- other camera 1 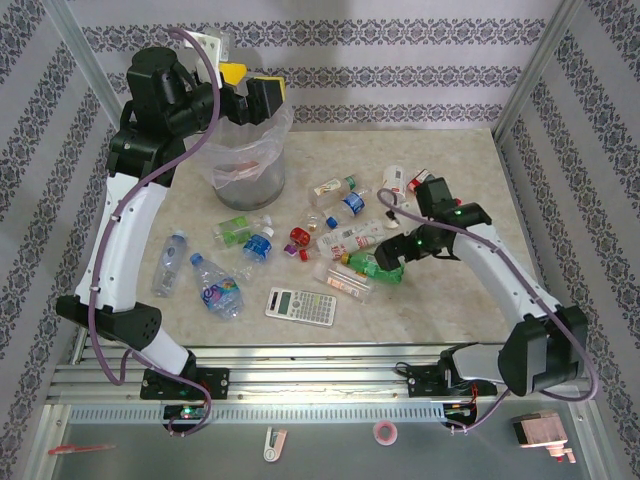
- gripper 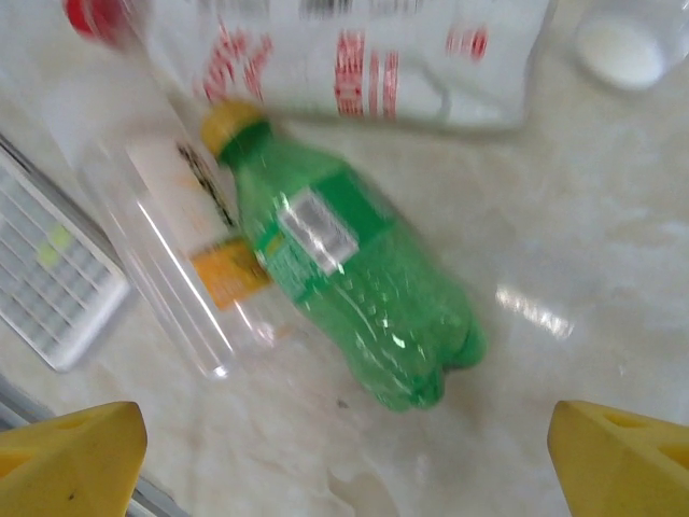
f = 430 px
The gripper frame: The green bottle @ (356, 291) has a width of 6.0 cm.
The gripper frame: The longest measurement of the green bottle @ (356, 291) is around 15.5 cm.
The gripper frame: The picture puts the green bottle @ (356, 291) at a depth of 17.2 cm.
